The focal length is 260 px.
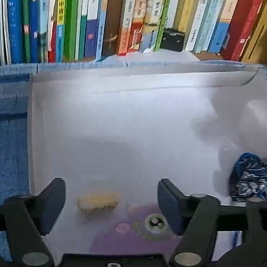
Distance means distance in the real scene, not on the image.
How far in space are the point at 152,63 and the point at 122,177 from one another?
14.0 centimetres

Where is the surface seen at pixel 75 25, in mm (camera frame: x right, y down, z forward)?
(-68, -129, 286)

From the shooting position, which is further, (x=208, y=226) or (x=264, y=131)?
(x=264, y=131)

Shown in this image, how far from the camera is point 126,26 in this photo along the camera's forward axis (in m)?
0.316

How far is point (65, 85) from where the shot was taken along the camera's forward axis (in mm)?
251

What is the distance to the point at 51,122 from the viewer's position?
0.762 feet

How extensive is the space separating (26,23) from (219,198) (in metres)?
0.260

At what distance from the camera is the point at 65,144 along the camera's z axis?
0.727 ft

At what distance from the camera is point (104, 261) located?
62 millimetres

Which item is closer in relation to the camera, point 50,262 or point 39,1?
point 50,262

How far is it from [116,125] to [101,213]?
8.9cm

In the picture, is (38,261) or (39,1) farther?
(39,1)

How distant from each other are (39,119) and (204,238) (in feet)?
0.619

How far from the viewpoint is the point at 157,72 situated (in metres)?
0.280

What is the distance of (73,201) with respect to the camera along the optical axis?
18.8 cm

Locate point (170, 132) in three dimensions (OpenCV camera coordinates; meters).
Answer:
(0.036, -0.001, 0.250)

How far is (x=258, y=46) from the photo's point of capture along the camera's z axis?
1.228 ft

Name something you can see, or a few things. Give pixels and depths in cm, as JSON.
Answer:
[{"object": "purple soft toy", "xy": [136, 232], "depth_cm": 15.6}, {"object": "white open box", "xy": [150, 117], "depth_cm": 25.6}]
